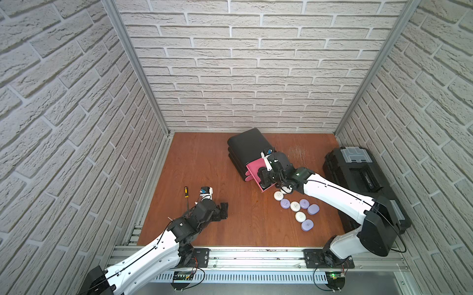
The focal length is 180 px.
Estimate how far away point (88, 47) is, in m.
0.622
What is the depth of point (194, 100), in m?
1.077
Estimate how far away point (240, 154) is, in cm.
91.0
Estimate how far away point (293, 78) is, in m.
0.970
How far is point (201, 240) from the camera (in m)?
0.797
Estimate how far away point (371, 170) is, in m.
0.776
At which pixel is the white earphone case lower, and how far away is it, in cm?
(300, 216), 85.3 cm
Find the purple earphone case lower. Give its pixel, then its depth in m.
(307, 224), 0.826 m
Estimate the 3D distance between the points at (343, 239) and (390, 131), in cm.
55.7
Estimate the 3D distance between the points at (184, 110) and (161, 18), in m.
0.485
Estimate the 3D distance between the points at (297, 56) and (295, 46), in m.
0.052
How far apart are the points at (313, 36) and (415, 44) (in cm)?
38.8
